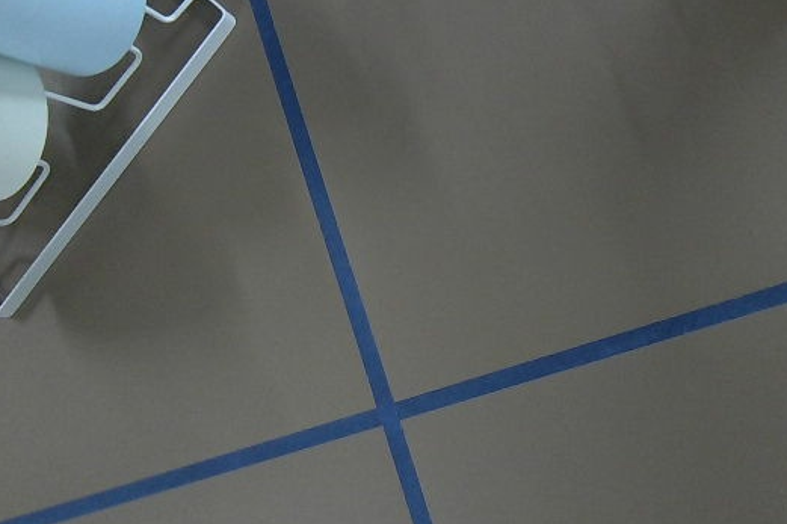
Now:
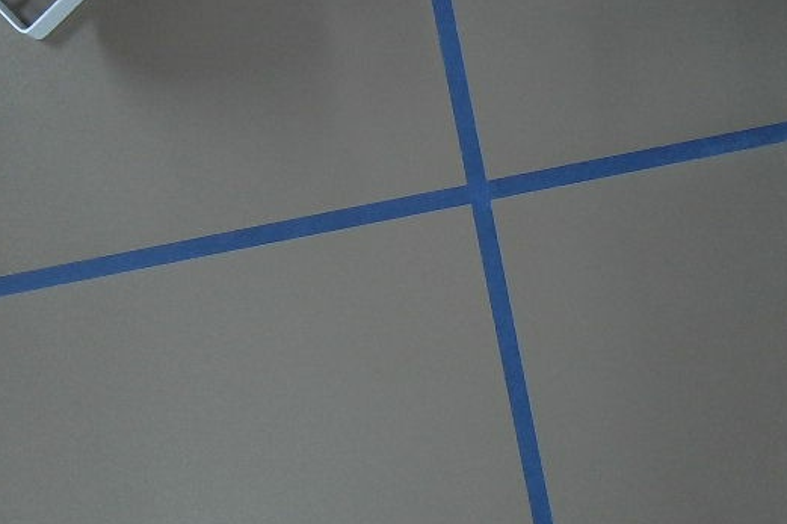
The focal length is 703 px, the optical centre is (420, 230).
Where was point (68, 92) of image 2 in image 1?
[36, 361]
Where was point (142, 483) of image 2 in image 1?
out of view
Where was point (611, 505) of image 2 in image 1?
out of view
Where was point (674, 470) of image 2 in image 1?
out of view
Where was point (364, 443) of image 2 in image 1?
out of view
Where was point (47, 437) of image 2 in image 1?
out of view
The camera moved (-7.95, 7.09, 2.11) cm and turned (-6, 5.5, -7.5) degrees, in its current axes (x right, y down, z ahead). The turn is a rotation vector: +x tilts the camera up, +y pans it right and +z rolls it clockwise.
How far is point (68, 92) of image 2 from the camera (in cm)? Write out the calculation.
In image 1: (36, 361)
Lens distortion: small
Without the rotation = (36, 361) rotated by (6, -5.5, 7.5) degrees = (-62, 234)
Disparity in y = 234 − 92 = 142 px
Pixels from centre = 234 − 230 = 4 px
Depth = (focal length × move down − pixels from centre × move ahead) ÷ disparity = (703 × 7.09 − 4 × 2.11) ÷ 142 = (4984.27 − 8.44) ÷ 142 = 4975.83 ÷ 142 = 35.0 cm
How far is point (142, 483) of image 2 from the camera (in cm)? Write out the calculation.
In image 1: out of view, so can't triangulate
Depth ≈ 36.0 cm
